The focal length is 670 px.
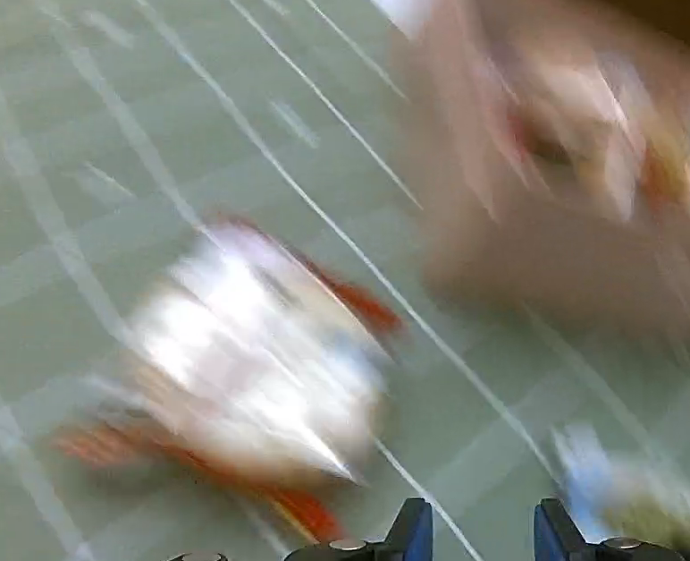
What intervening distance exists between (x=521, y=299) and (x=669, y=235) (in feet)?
0.221

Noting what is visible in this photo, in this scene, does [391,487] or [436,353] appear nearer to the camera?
[391,487]

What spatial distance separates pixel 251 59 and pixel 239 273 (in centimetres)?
15.8

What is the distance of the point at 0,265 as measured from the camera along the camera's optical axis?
0.213 meters

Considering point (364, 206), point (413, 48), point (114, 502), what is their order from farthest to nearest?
1. point (413, 48)
2. point (364, 206)
3. point (114, 502)

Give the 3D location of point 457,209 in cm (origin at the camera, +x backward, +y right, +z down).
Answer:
(-25.8, 4.3, -2.8)

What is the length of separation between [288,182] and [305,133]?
0.035m

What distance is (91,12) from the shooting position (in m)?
0.315

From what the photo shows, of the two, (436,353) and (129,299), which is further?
(436,353)

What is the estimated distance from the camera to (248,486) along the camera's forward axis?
0.603ft

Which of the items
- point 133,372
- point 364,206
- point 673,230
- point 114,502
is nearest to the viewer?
point 114,502

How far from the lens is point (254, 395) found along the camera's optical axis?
0.195m

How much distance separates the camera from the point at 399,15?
0.413 meters

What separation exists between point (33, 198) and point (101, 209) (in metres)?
0.028

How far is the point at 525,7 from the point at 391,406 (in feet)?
0.859

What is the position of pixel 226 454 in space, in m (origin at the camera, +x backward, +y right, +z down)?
(-0.180, -0.034, 0.047)

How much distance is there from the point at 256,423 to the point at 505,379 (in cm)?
11.0

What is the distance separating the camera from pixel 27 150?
247 millimetres

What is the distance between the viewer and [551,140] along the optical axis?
0.318 meters

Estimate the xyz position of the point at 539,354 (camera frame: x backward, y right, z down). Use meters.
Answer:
(-0.268, 0.080, 0.030)

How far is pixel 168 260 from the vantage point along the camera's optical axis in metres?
0.239

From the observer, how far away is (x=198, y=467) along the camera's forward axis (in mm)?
183

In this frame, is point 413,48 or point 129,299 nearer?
point 129,299
